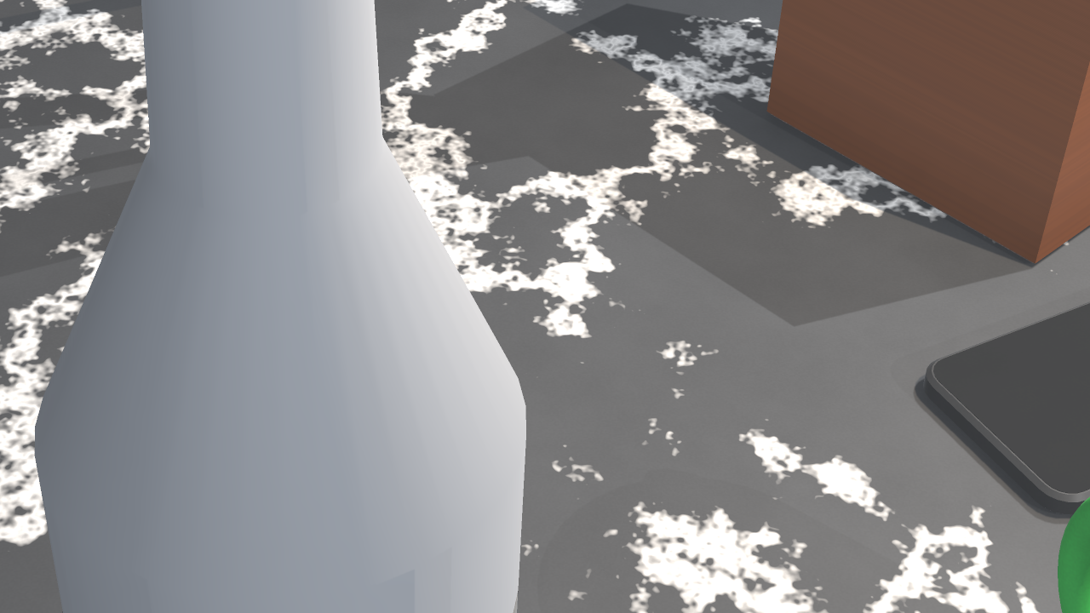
Q1. Depth reading at the point at (199, 408)? In inches, please.
A1. roughly 10.1 in

Q2. What depth would a depth sensor at the camera report for the point at (1076, 169)? In inches, please.
A2. roughly 24.3 in

Q3. Does the point at (868, 499) lie beyond 10 in of the camera?
A3. yes

